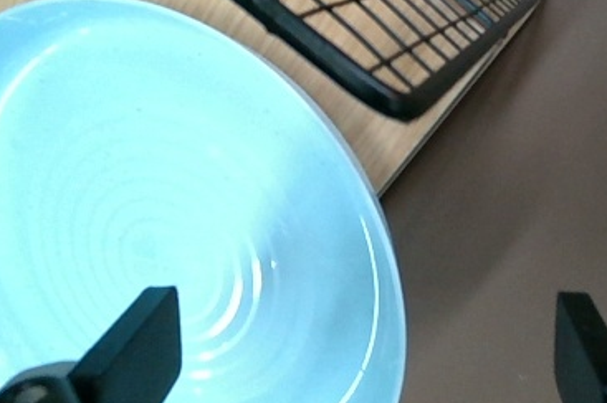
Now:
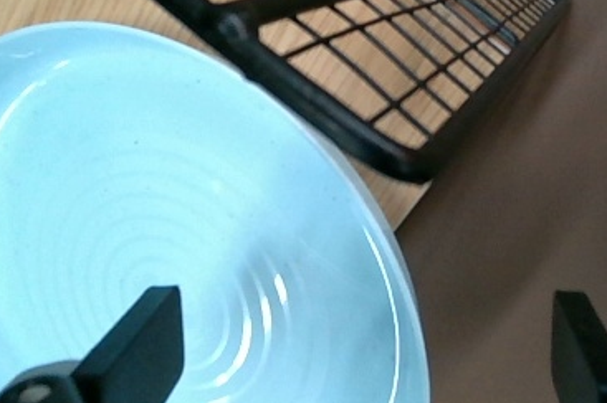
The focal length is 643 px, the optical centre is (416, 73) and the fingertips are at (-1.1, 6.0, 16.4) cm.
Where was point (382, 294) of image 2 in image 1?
[364, 254]
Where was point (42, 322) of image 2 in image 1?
[42, 280]
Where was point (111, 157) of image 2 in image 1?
[114, 124]
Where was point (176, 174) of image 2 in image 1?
[176, 138]
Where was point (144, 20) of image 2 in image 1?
out of view
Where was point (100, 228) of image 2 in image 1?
[101, 190]
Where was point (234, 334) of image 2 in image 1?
[226, 289]
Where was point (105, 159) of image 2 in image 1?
[108, 125]
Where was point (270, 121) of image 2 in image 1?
[265, 90]
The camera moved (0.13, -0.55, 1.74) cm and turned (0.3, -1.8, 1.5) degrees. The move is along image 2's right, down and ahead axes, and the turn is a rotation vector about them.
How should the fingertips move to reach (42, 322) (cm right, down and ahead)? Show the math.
Same point in image 1: (42, 280)
Lens distortion: small
Without the rotation = (42, 280) rotated by (-0.3, 1.8, -1.5) degrees = (73, 289)
Parallax in y = 289 - 322 = -33 px
Pixels from centre = 289 - 73 = 216 px
Depth = (focal length * move down - pixels from centre * move ahead) / parallax = (643 * (-0.55) - 216 * 1.74) / (-33) = (-353.65 - 375.84) / (-33) = -729.49 / (-33) = 22.1 cm
Right of the camera ≈ -13.0 cm
Down from the camera ≈ 8.7 cm
Offset = (right, down, depth) - fingertips = (-13.0, 8.7, 22.1) - (-1.1, 6.0, 16.4) = (-11.9, 2.7, 5.7) cm
If I closed now, would that point be between the fingertips? no
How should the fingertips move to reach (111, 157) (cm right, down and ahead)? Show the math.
Same point in image 1: (114, 124)
Lens distortion: small
Without the rotation = (114, 124) rotated by (-0.3, 1.8, -1.5) degrees = (140, 134)
Parallax in x = 140 - 111 = 29 px
Pixels from centre = 140 - 416 = -276 px
Depth = (focal length * move right - pixels from centre * move ahead) / parallax = (643 * 0.13 - (-276) * 1.74) / 29 = (83.59 - (-480.24)) / 29 = 563.83 / 29 = 19.4 cm
Right of the camera = (x - centre x) * depth / focal length = (111 - 416) * 19.4 / 643 = -9.2 cm
Down from the camera = (y - centre y) * depth / focal length = (157 - 73) * 19.4 / 643 = 2.5 cm
Offset = (right, down, depth) - fingertips = (-9.2, 2.5, 19.4) - (-1.1, 6.0, 16.4) = (-8.1, -3.5, 3.0) cm
If I closed now, would that point be between the fingertips? no
